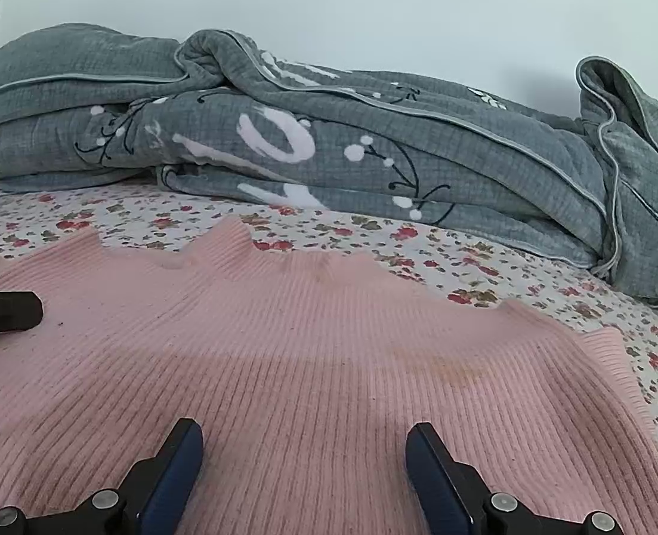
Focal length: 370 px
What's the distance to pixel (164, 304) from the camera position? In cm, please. 18.2 centimetres.
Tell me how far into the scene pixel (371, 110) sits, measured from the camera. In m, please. 0.418 metres.
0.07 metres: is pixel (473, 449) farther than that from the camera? Yes.
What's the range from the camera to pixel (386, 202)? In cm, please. 42.5 centimetres.
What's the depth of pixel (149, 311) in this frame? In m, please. 0.172 metres.
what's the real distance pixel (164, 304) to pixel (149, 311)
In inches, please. 0.4 inches.
